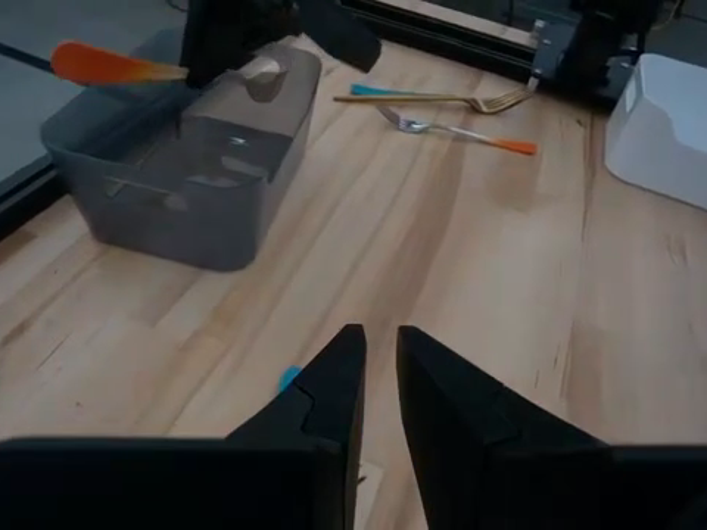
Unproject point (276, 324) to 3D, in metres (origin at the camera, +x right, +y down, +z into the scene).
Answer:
(-0.050, 0.039, 0.307)

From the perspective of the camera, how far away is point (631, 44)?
22.90 inches

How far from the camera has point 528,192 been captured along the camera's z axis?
0.454 meters

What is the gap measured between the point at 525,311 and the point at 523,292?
0.061 ft

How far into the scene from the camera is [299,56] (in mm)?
409

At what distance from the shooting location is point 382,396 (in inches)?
11.20

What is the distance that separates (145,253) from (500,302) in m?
0.256

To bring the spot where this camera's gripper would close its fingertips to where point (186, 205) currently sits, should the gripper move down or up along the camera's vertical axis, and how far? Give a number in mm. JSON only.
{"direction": "up", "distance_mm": 57}

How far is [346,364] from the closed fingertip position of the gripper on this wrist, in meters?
0.029

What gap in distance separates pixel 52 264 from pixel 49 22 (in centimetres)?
269.7

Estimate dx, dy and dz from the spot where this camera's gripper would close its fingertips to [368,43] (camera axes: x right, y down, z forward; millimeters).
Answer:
(0, -140, 149)

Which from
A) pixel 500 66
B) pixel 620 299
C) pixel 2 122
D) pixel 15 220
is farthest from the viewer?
pixel 2 122

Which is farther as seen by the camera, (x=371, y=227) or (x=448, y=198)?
(x=448, y=198)

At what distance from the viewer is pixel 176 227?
309 mm

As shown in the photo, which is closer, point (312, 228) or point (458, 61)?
point (312, 228)

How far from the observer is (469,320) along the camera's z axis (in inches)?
13.24

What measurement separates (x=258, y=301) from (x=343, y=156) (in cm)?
18.7

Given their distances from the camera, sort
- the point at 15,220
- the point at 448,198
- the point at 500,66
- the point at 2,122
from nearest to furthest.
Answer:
the point at 15,220 → the point at 448,198 → the point at 500,66 → the point at 2,122

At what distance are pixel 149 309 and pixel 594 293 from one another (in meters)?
0.326

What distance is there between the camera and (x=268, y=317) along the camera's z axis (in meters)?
0.311

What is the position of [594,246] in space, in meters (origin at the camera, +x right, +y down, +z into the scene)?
(0.207, -0.016, 0.414)

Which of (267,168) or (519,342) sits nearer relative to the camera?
(519,342)

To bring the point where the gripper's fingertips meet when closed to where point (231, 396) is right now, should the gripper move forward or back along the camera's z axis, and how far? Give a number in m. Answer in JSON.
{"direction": "forward", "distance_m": 0.160}

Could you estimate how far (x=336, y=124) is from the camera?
1.579 ft

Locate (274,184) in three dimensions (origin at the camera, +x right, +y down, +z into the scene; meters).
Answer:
(-0.053, -0.054, 0.319)

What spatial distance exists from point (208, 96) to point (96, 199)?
0.198 meters

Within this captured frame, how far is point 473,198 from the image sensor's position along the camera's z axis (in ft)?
1.423
